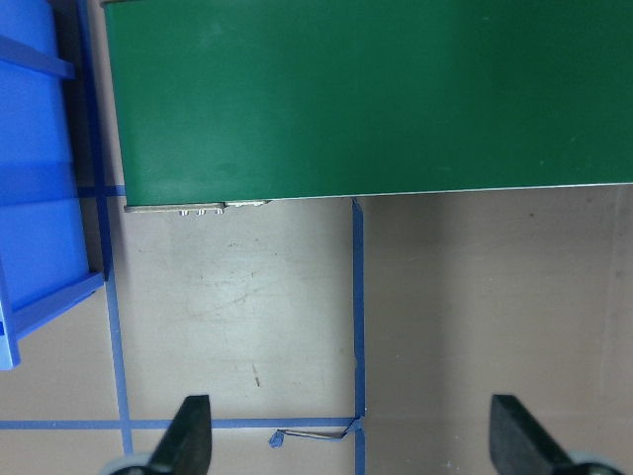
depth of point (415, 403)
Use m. Maybe 0.46 meters.
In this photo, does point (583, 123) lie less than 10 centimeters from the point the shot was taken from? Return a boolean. False
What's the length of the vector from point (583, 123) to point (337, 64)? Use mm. approx 188 millimeters
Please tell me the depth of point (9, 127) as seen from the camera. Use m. Around 0.33 meters.
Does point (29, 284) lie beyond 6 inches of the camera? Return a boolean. True
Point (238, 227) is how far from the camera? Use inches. Depth: 17 inches.
